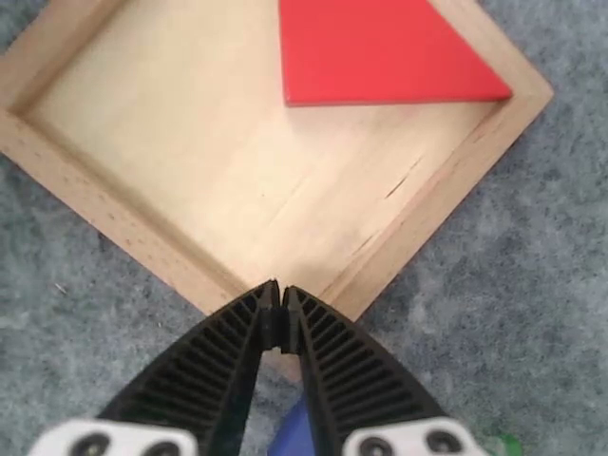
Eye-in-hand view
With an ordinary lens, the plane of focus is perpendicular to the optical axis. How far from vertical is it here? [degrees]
81°
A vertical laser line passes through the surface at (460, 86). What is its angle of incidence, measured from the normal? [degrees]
1°
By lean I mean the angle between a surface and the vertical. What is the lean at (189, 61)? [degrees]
89°
